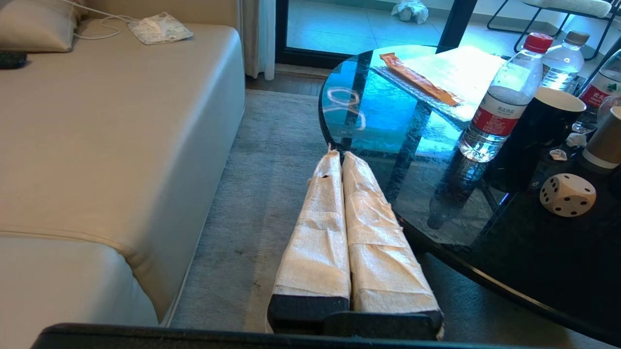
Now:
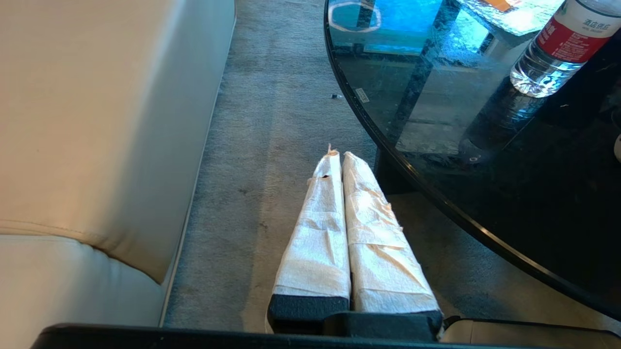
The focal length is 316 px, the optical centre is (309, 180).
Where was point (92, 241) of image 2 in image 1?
[126, 253]
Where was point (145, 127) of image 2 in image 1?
[175, 172]
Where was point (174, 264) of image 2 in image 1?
[174, 307]
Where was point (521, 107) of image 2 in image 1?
[470, 169]
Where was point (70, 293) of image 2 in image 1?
[104, 290]
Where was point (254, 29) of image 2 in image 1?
[257, 119]
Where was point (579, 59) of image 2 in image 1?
[501, 133]
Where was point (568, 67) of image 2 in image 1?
[495, 138]
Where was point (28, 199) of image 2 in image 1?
[81, 216]
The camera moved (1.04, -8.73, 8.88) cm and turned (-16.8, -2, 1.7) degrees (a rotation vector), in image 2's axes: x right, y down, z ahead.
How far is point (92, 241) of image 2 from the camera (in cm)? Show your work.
In image 1: (126, 253)
Lens distortion: small
Without the rotation = (126, 253) rotated by (16.8, 2, -1.7) degrees = (146, 164)
Disparity in y = 164 - 241 = -77 px
Pixels from centre = 164 - 180 = -16 px
Depth = (focal length · move down - pixels from centre · move ahead) / disparity = (316 · (-8.73) - (-16) · 8.88) / (-77) = (-2758.68 - (-142.08)) / (-77) = -2616.6 / (-77) = 34.0 cm
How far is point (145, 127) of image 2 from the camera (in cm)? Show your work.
In image 1: (175, 172)
Lens distortion: small
Without the rotation = (175, 172) rotated by (16.8, 2, -1.7) degrees = (180, 81)
Disparity in y = 81 - 127 = -46 px
Pixels from centre = 81 - 180 = -99 px
Depth = (focal length · move down - pixels from centre · move ahead) / disparity = (316 · (-8.73) - (-99) · 8.88) / (-46) = (-2758.68 - (-879.12)) / (-46) = -1879.56 / (-46) = 40.9 cm
